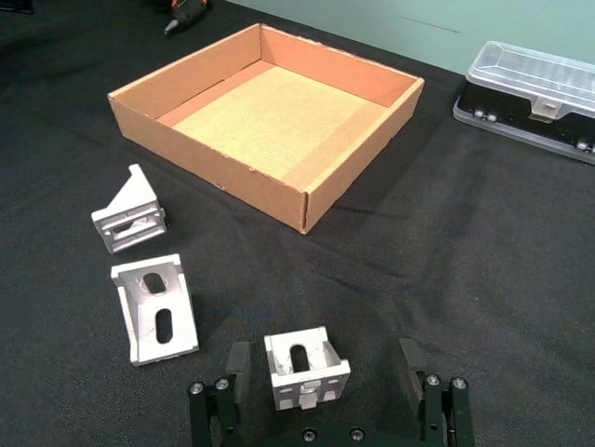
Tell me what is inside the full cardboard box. The cardboard box is actually empty.
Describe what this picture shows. Three silver metal brackets lie on a black cloth near an open cardboard box and a case with a clear lid, with black gripper fingers at the bottom edge.
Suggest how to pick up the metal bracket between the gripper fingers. Close the fingers on its opposite sides, then lift.
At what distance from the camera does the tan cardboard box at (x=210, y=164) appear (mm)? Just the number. 275
